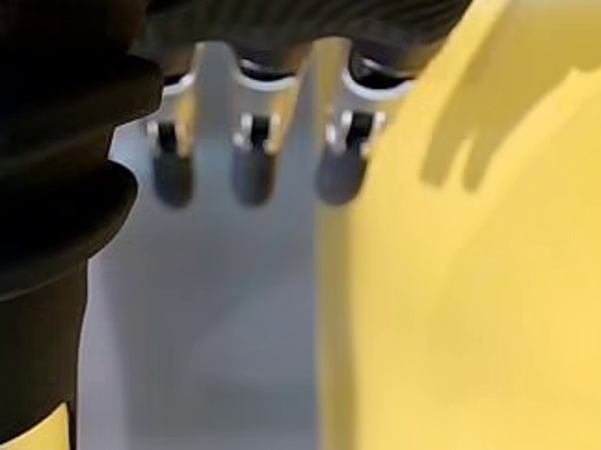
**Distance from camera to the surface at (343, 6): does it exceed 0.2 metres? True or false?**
false

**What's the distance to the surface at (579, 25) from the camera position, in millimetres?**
I'd say 139 millimetres.

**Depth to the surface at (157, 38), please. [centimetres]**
Close to 9.0 centimetres.

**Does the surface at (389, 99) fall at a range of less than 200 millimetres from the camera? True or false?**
true

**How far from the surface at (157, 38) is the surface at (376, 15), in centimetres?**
Around 3.6 centimetres, point to point.

